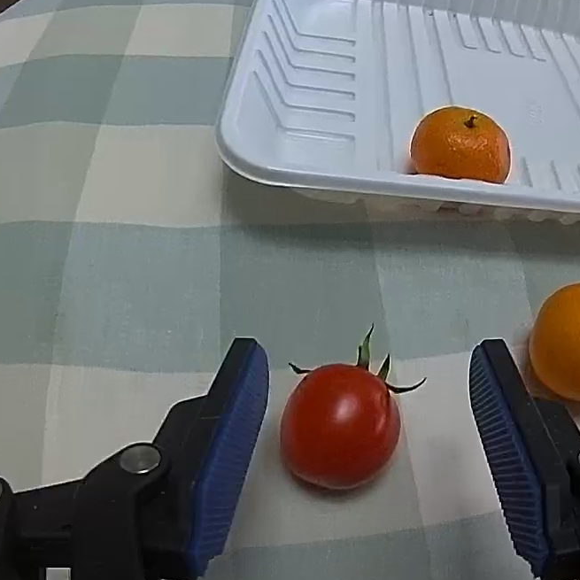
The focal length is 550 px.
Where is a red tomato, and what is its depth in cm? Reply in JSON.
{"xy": [342, 427], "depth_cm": 13.3}
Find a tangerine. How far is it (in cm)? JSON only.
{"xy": [459, 144], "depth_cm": 20.5}
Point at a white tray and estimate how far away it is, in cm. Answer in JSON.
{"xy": [243, 144], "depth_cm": 18.3}
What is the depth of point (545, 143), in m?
0.26
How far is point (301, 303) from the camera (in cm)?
18.5
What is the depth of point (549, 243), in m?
0.22
